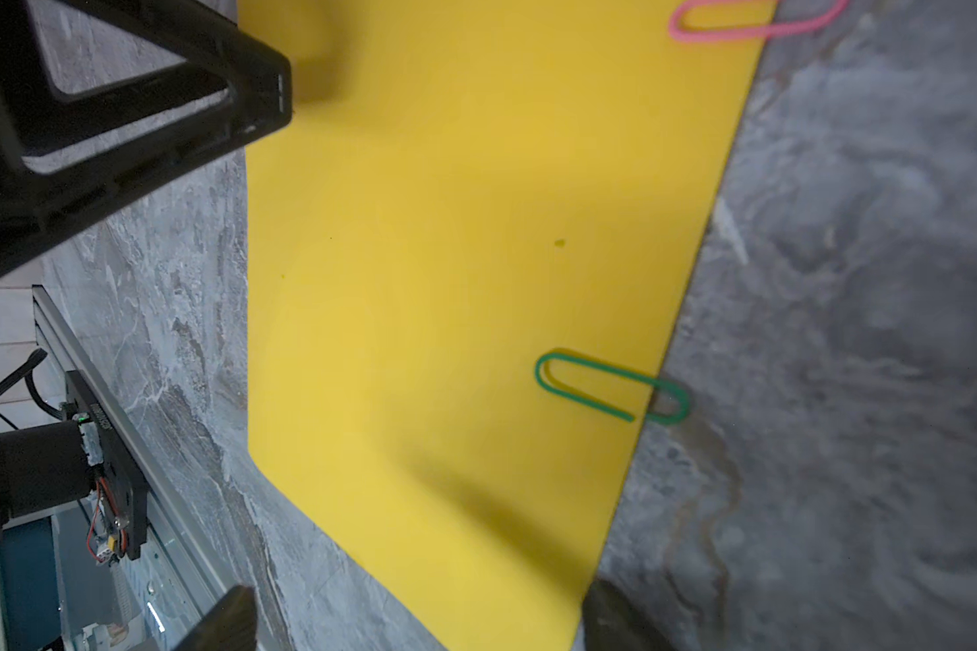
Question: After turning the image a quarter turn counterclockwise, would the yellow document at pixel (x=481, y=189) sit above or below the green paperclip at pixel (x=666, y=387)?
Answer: below

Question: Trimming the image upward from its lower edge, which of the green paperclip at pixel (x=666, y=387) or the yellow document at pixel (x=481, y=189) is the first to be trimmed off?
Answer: the green paperclip

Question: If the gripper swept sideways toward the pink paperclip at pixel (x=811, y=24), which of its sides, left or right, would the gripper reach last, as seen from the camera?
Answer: right

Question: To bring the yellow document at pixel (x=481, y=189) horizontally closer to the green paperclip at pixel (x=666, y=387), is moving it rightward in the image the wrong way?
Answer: no

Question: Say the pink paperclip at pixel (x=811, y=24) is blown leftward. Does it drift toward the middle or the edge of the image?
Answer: the middle

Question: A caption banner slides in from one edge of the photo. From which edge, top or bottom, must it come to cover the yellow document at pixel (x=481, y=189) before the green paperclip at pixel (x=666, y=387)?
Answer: top

